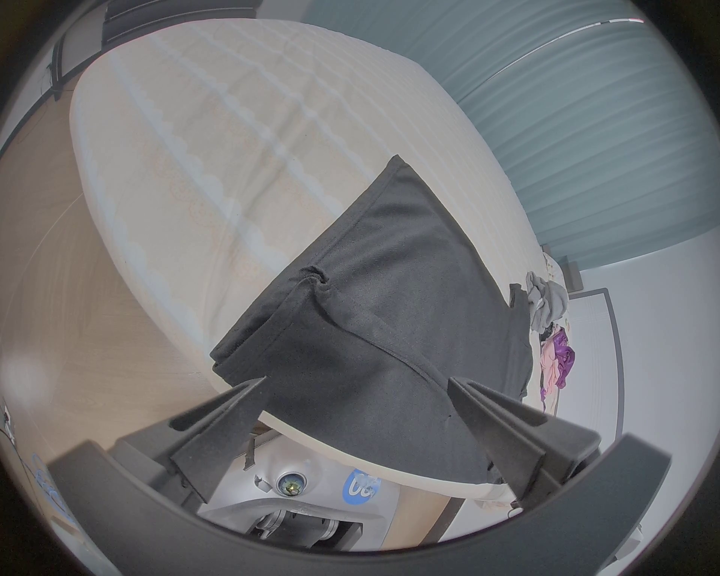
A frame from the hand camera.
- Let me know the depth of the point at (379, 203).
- 20.4 cm
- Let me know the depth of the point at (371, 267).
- 18.0 cm
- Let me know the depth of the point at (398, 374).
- 16.8 cm
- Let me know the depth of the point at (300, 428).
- 12.1 cm
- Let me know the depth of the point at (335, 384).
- 13.6 cm
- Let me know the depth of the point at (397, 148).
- 25.9 cm
